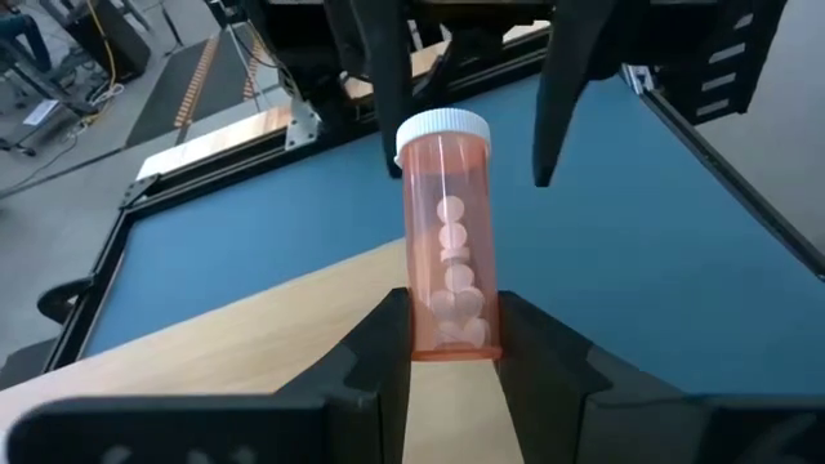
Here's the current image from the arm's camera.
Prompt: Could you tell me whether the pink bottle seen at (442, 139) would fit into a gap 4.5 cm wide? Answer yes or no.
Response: yes

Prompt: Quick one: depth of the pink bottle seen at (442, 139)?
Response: roughly 107 mm

